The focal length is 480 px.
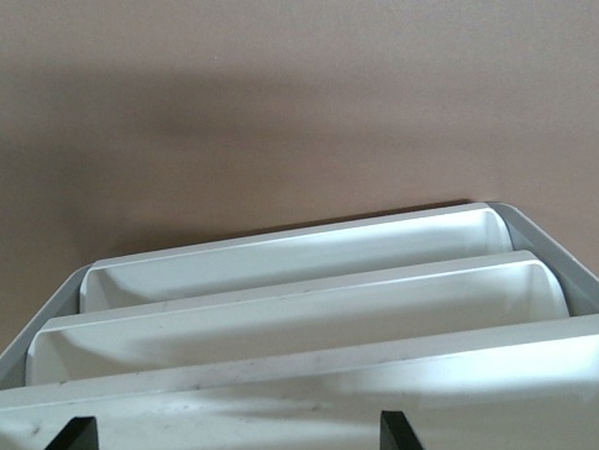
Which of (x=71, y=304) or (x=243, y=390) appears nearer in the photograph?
(x=243, y=390)

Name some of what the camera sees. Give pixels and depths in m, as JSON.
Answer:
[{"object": "uppermost drawer", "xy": [293, 399], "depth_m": 0.168}]

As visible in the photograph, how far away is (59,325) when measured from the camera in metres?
0.24

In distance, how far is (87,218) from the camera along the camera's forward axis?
30.6 centimetres

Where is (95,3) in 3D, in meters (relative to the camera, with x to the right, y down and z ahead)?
(-0.110, -0.120, 0.255)

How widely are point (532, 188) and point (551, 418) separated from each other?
0.17 metres

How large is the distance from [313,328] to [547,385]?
105 mm

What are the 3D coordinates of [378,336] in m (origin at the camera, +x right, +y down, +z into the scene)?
(0.039, 0.056, 0.239)

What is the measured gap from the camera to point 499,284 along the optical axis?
0.23 m

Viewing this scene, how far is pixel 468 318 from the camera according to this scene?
237mm

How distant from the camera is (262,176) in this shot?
0.976 feet

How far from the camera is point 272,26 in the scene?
26.3 cm

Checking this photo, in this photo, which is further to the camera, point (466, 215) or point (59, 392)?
point (466, 215)

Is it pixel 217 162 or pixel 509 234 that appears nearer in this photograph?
pixel 509 234

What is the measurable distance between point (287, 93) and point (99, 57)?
0.355ft

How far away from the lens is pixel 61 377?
0.24 metres

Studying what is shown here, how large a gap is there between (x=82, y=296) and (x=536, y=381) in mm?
251

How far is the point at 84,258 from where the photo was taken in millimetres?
318
